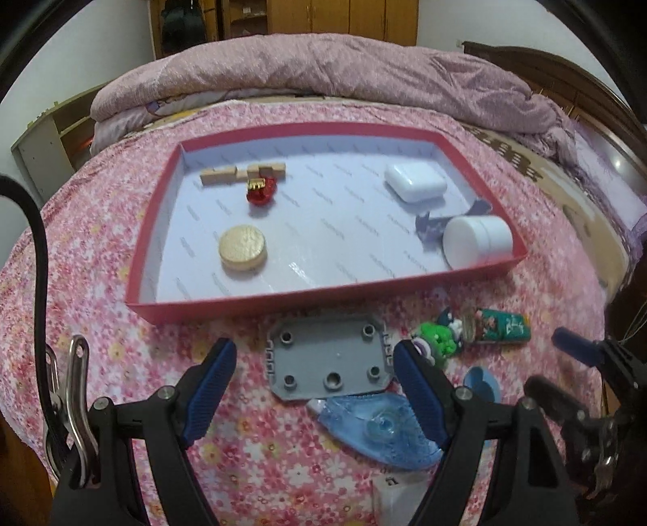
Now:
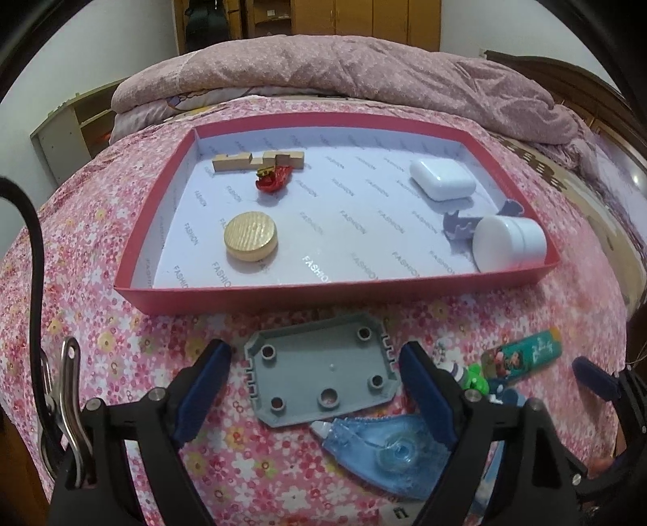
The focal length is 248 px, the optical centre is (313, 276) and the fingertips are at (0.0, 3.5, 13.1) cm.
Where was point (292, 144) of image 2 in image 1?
[274, 154]
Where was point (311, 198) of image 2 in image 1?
[294, 208]
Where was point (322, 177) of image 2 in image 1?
[303, 187]
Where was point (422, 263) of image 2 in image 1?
[397, 263]
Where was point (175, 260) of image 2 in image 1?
[174, 272]
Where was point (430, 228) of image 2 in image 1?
[404, 230]
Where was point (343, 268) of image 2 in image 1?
[326, 272]
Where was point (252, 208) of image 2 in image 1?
[242, 221]
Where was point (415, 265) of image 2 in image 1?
[390, 265]
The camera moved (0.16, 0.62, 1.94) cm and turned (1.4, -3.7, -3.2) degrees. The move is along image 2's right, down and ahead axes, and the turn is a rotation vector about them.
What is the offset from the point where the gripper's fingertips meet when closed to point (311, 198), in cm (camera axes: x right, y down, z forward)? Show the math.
Match in image 1: (294, 208)
Lens distortion: small
Corrected for the turn = (294, 208) rotated by (-1.4, 3.7, 3.2) degrees = (314, 214)
Shift in y = 214 − 198 = 16 px
Pixels from centre = 214 − 276 = -62 px
Depth = (focal length × move down − pixels from centre × move ahead) ÷ shift = (248 × 0.62 − (-62) × 1.94) ÷ 16 = (153.76 − (-120.28)) ÷ 16 = 274.04 ÷ 16 = 17.1 cm
Right of the camera ≈ -0.1 cm
Down from the camera ≈ -5.6 cm
Offset = (right, down, depth) − fingertips = (-0.1, -5.6, 17.1) − (0.0, 3.5, 13.1) = (-0.1, -9.1, 4.0) cm
Between the fingers? no
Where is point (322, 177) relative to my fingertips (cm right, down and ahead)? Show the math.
Match in image 1: (303, 187)
Lens distortion: small
Corrected for the turn = (303, 187) rotated by (-1.4, 3.7, 3.2) degrees = (324, 194)
Shift in y = 194 − 177 = 17 px
Pixels from centre = 194 − 276 = -82 px
Depth = (focal length × move down − pixels from centre × move ahead) ÷ shift = (248 × 0.62 − (-82) × 1.94) ÷ 17 = (153.76 − (-159.08)) ÷ 17 = 312.84 ÷ 17 = 18.4 cm
Right of the camera ≈ 0.7 cm
Down from the camera ≈ -7.7 cm
Offset = (right, down, depth) − fingertips = (0.7, -7.7, 18.4) − (0.0, 3.5, 13.1) = (0.7, -11.2, 5.3) cm
Between the fingers? no
